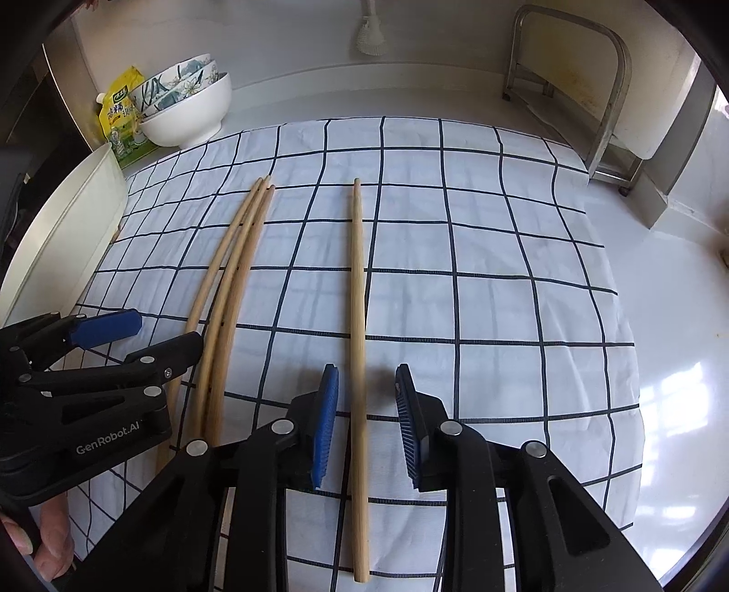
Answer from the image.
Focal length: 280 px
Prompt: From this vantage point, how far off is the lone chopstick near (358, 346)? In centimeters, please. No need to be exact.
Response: ~13 cm

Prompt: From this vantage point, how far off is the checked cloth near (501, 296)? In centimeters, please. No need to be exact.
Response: ~14 cm

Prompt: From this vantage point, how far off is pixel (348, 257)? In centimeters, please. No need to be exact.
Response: ~16 cm

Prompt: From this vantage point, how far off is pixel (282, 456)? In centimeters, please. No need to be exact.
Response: ~7 cm

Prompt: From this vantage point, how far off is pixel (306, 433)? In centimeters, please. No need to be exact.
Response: ~8 cm

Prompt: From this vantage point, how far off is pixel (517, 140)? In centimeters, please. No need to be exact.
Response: ~17 cm

